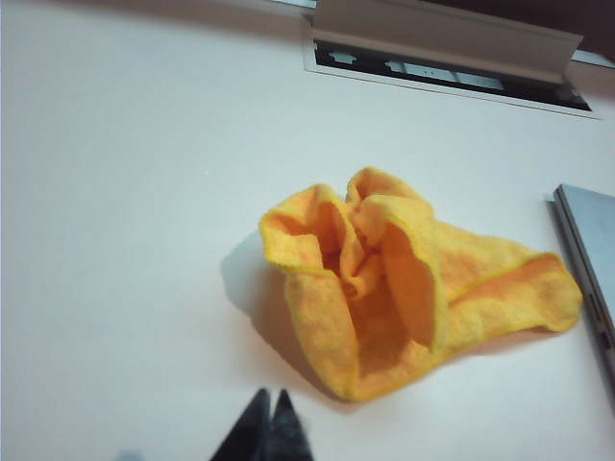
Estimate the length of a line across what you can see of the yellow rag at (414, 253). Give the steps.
Physical size ~ 13.1 cm
Opposite edges: (386, 174), (451, 355)
Size in the image = sqrt((451 - 386)**2 + (355 - 174)**2) = 192 px
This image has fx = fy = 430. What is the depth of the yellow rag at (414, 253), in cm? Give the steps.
Depth = focal length * physical size / size in the image = 430 * 13.1 / 192 = 29.3 cm
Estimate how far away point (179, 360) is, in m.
0.26
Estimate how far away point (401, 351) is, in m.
0.28
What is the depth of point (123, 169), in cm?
34.1
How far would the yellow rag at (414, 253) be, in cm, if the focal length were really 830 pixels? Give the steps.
Depth = focal length * physical size / size in the image = 830 * 13.1 / 192 = 56.6 cm
